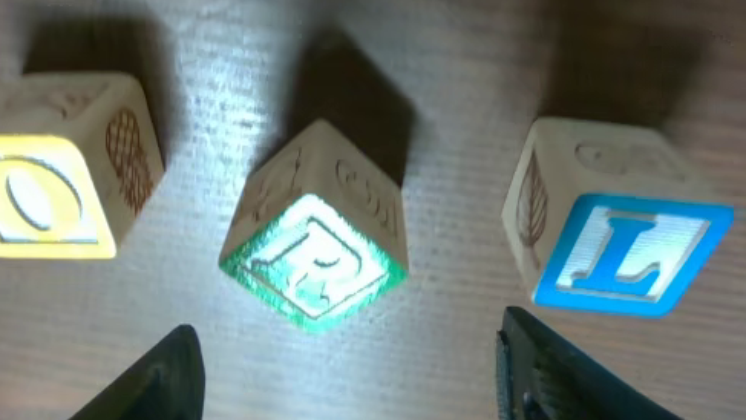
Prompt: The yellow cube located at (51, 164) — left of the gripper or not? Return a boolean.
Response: True

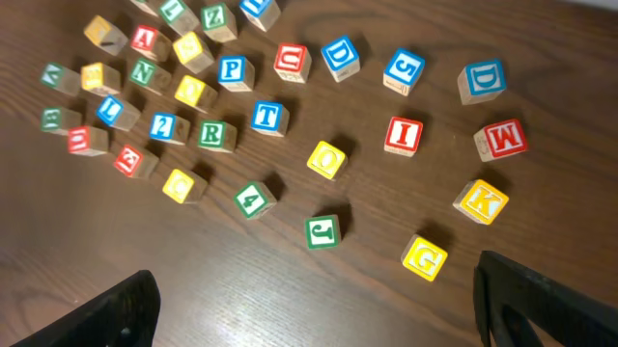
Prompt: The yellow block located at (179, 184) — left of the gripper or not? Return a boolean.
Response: True

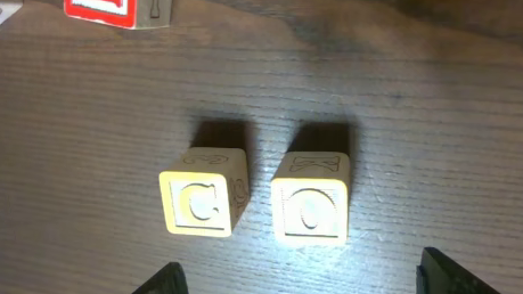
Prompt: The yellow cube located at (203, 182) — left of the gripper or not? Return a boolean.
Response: True

